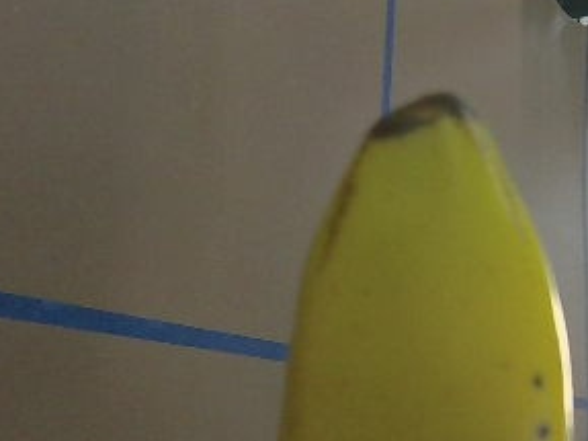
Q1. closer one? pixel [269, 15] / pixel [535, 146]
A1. pixel [269, 15]

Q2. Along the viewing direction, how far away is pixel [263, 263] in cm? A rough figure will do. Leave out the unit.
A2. 49

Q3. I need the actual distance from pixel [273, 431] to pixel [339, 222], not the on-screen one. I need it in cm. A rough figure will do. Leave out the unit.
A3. 38

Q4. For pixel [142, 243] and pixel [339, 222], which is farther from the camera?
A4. pixel [142, 243]

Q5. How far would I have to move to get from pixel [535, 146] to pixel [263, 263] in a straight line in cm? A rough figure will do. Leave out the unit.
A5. 34

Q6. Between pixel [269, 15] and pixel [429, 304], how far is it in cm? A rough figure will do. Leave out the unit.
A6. 42

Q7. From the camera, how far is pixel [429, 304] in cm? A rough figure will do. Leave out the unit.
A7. 11

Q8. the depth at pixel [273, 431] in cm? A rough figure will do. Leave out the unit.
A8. 48

